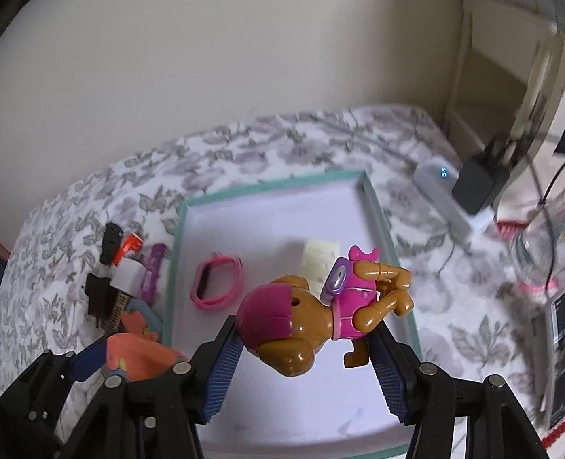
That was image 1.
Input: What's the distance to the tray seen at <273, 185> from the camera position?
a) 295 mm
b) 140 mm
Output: a)
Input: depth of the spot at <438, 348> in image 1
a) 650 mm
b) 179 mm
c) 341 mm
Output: b)
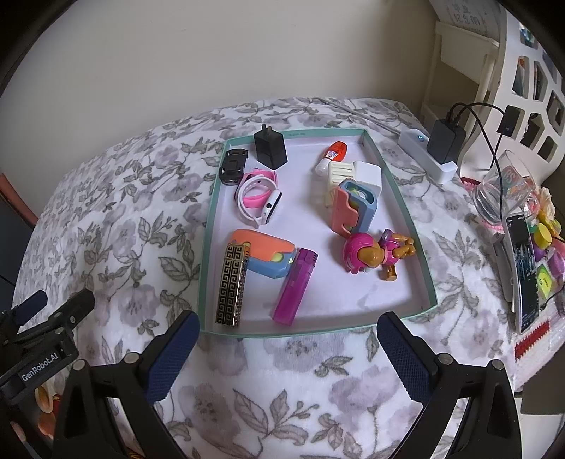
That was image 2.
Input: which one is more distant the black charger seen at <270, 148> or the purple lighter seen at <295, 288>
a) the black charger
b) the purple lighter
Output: a)
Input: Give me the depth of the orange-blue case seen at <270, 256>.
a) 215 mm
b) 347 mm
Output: a)
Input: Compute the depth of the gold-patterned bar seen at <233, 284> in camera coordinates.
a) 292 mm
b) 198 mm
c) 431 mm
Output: b)
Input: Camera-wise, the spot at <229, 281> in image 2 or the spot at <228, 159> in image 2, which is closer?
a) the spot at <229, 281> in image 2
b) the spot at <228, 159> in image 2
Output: a)
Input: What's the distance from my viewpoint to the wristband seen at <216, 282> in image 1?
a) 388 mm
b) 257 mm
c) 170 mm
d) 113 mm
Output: b)
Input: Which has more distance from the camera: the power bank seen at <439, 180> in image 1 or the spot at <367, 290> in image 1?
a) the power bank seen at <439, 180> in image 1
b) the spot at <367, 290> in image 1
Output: a)
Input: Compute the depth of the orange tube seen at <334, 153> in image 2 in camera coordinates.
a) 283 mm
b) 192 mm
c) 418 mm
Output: a)
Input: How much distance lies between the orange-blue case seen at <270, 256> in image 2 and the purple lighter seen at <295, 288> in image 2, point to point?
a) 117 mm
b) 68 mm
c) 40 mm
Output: c)
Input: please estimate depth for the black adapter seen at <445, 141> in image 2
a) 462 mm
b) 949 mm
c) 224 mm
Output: c)
